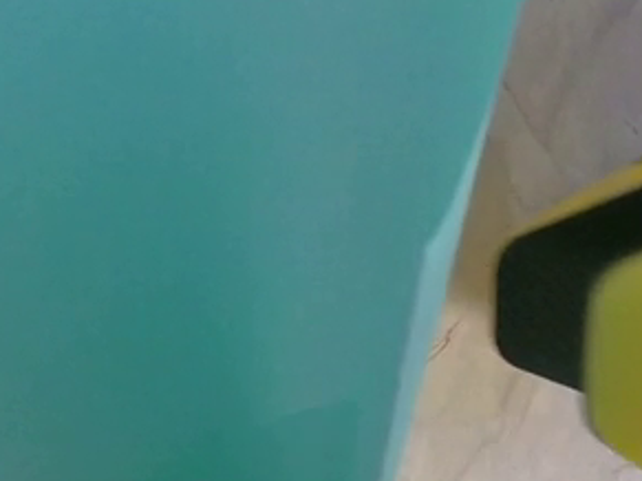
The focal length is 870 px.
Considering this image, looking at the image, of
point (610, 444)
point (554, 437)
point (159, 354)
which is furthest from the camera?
point (554, 437)

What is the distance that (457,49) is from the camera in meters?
0.124

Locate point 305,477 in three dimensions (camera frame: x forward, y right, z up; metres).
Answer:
(0.103, -0.002, -0.029)

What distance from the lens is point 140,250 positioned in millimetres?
90

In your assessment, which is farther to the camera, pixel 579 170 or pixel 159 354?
pixel 579 170

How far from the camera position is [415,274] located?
4.60 inches

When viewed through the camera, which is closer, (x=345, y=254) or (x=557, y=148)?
(x=345, y=254)

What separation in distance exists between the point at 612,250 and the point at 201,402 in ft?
0.171

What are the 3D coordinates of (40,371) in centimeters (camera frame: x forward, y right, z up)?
(8.2, -2.7, -1.3)

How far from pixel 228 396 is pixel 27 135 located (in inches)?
1.37

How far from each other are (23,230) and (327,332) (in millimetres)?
40

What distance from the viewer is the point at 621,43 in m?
0.151

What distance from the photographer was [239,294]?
9.8cm

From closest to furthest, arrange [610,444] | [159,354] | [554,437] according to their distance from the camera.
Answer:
[610,444] → [159,354] → [554,437]

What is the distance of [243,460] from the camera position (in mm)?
97

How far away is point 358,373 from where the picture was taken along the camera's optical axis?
0.109 metres

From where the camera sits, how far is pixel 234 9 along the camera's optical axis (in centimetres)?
9.9

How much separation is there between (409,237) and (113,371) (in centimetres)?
4.6

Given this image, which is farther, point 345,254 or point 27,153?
point 345,254

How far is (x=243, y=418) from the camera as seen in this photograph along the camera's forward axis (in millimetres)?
97

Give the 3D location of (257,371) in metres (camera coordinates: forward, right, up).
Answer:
(0.099, -0.007, -0.015)

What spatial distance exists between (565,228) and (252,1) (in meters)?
0.045
